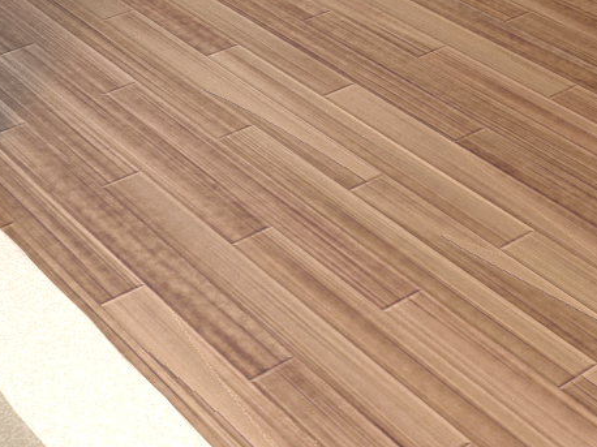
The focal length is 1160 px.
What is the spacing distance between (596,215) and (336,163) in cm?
47

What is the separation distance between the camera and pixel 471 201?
205 centimetres

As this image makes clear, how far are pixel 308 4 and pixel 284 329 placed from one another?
1.12m

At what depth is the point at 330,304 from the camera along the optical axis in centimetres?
182

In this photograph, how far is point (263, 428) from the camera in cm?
161

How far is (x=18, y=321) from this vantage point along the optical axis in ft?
5.85

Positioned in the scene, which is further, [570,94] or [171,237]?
[570,94]

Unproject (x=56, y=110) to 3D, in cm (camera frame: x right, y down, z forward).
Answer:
(-48, -23, 231)

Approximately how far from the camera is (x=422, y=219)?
2.01m

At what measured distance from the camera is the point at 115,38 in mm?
2554

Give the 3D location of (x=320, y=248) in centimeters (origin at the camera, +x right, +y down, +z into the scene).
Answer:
(4, 4, 194)

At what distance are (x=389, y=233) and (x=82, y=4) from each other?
110 centimetres

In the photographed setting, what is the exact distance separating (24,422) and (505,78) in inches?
50.1

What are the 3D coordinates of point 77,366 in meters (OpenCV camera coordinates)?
(-0.33, 0.21, 1.69)

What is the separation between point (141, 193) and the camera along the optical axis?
2.07 m

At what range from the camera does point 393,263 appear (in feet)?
6.26

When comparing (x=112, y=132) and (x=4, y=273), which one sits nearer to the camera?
(x=4, y=273)

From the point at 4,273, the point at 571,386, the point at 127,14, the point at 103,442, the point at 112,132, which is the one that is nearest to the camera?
the point at 103,442

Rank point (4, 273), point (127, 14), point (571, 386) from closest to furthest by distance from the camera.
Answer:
point (571, 386)
point (4, 273)
point (127, 14)

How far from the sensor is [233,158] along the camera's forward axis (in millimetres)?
2165

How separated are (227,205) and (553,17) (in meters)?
0.99

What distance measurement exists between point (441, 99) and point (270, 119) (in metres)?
0.35
